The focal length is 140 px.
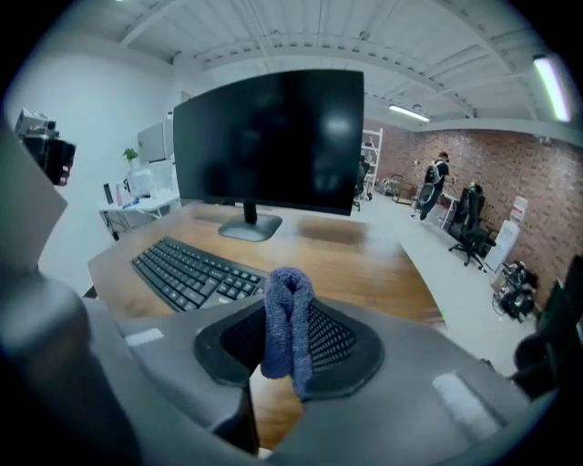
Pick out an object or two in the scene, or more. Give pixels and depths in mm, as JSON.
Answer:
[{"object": "keyboard", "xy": [187, 268], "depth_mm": 239}, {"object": "folded blue cloth", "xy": [288, 319], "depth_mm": 79}]

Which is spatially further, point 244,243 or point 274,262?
point 244,243

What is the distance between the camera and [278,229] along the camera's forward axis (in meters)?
0.44

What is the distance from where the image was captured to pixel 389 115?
9.569 feet

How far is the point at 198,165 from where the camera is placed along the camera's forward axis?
0.38 meters

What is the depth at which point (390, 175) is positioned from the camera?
399.0 centimetres

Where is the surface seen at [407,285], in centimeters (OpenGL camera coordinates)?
(25.0, -12.4, -23.2)

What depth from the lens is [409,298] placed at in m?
0.20

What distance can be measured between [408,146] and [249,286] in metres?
5.82

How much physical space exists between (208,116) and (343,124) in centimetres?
38.1

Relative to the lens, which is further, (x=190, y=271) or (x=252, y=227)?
(x=252, y=227)

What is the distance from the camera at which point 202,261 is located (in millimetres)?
264

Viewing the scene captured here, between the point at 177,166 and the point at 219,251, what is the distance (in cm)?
39.1

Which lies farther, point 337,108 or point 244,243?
point 244,243

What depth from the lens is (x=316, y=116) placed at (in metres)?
0.25

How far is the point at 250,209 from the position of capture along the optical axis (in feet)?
1.42

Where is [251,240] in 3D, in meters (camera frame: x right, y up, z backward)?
(-0.114, -0.036, -0.377)

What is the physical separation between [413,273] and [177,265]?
546mm
